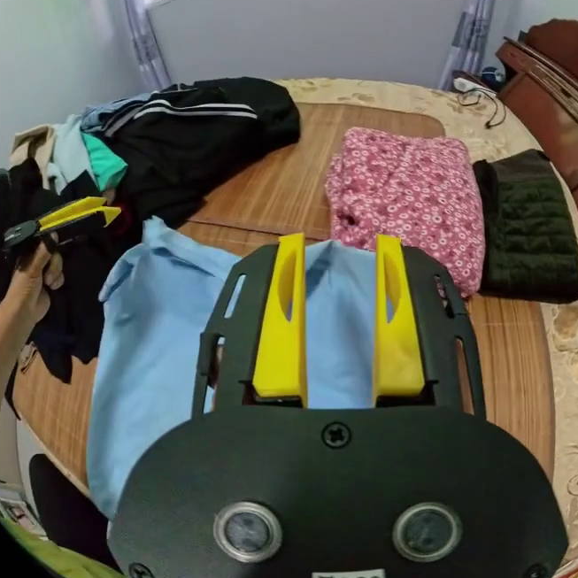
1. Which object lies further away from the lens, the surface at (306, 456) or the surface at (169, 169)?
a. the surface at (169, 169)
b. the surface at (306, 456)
a
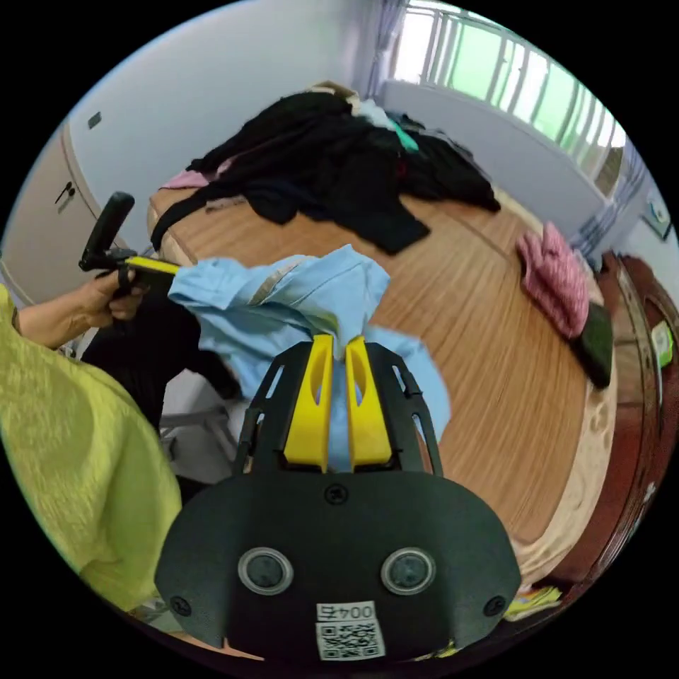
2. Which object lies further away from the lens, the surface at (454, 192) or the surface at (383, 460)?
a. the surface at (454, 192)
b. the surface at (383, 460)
a
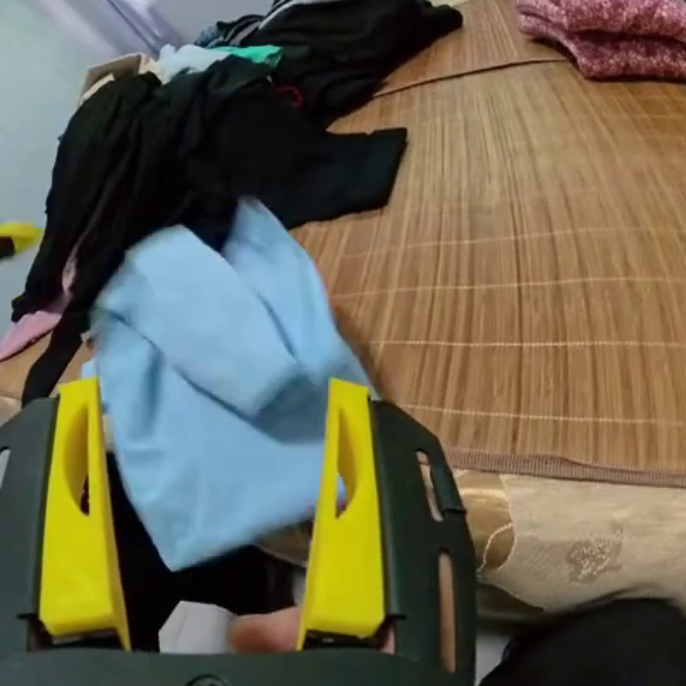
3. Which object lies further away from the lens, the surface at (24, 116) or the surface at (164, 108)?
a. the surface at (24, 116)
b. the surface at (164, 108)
a
